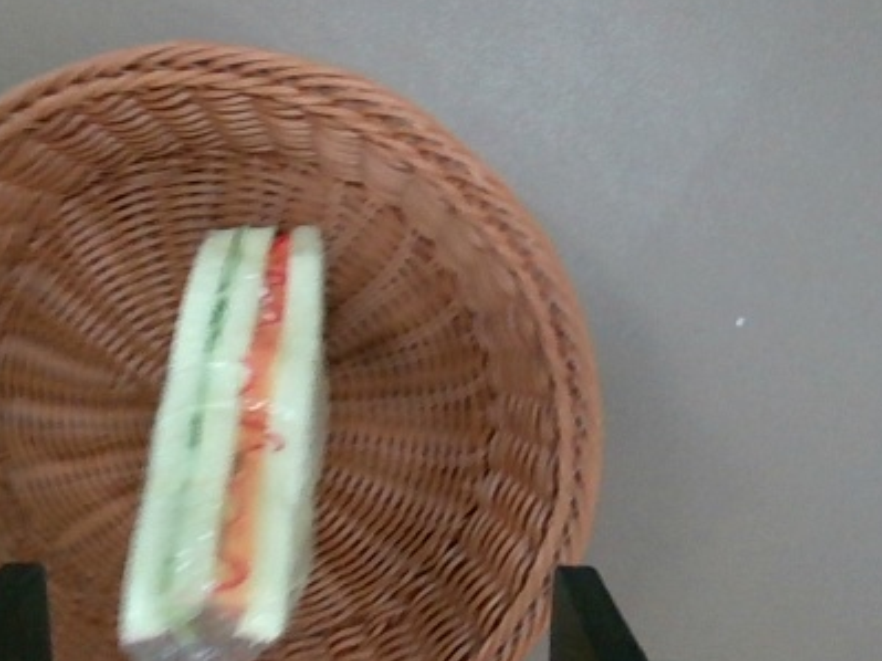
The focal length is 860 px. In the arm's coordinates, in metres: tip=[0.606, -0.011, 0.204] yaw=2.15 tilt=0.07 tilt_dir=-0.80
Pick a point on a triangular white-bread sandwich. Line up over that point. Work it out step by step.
Triangular white-bread sandwich: pixel (219, 555)
Spot straight below the gripper: (369, 349)
Offset right in the image ≈ -0.040 m
Offset up in the image ≈ -0.041 m
Image right, in the arm's axes = (cos(yaw), sin(yaw)) = (cos(2.15), sin(2.15)) = (-0.547, 0.837)
Image up, in the arm's axes = (-sin(yaw), cos(yaw)) = (-0.837, -0.547)
Move = offset right × image right + offset up × image up = -0.040 × (-0.547, 0.837) + (-0.041) × (-0.837, -0.547) = (0.056, -0.011) m
New position = tip + move = (0.606, -0.011) + (0.056, -0.011) = (0.662, -0.022) m
Length of the move = √(0.056² + (-0.011)²) = 0.057 m
Already lined up (within 0.02 m)? 0.057 ≥ 0.02, so no
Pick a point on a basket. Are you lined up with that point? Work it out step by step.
Basket: pixel (23, 275)
Spot straight below the gripper: (369, 349)
Offset right in the image ≈ -0.144 m
Offset up in the image ≈ 0.030 m
Image right, in the arm's axes = (cos(yaw), sin(yaw)) = (cos(2.15), sin(2.15)) = (-0.547, 0.837)
Image up, in the arm's axes = (-sin(yaw), cos(yaw)) = (-0.837, -0.547)
Move = offset right × image right + offset up × image up = -0.144 × (-0.547, 0.837) + 0.030 × (-0.837, -0.547) = (0.054, -0.137) m
New position = tip + move = (0.606, -0.011) + (0.054, -0.137) = (0.660, -0.148) m
Length of the move = √(0.054² + (-0.137)²) = 0.147 m
Lined up (within 0.02 m)? 0.147 ≥ 0.02, so no
